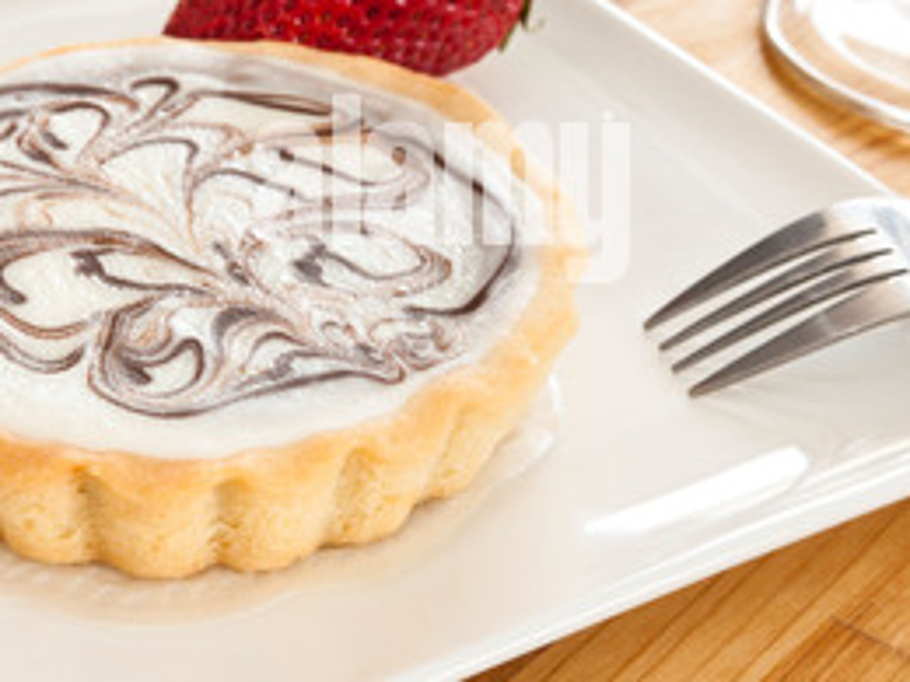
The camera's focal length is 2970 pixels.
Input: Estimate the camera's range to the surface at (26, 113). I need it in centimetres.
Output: 33.8
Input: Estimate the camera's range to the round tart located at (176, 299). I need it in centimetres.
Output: 31.0
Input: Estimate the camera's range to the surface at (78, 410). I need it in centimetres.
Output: 29.6
